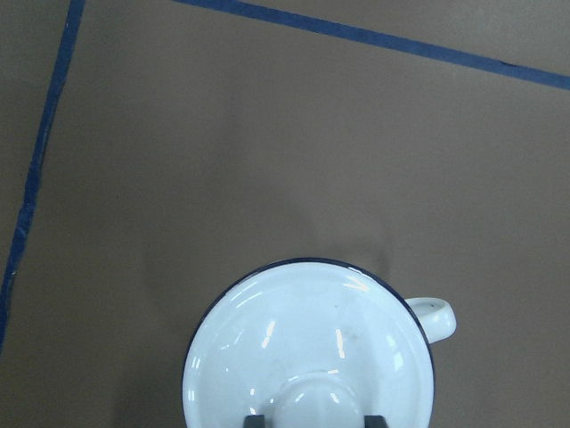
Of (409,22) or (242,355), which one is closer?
(242,355)

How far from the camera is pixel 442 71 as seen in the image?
289 millimetres

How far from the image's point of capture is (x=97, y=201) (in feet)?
0.909

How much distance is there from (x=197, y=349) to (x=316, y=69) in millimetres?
201

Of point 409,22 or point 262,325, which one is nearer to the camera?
point 262,325

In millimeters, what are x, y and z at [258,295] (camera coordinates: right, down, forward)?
(-11, 33, 174)

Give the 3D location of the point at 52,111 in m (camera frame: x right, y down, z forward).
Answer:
(-0.157, -0.070, 0.278)

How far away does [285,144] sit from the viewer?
11.15 inches

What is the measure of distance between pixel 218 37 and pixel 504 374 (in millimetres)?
303

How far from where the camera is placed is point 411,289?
28.3cm

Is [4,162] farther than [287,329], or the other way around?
[4,162]

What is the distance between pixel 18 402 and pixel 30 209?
0.126 metres

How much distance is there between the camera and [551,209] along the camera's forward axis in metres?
0.288

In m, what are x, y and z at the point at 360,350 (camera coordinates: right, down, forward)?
(0.031, 0.056, 0.173)

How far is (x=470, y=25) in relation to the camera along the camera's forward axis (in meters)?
0.291

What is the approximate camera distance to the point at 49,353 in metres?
0.271

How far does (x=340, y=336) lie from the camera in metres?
0.173

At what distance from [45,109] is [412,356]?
0.893ft

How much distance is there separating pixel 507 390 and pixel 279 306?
0.205 metres

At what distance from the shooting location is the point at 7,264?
0.273 m

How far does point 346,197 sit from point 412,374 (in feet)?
0.442
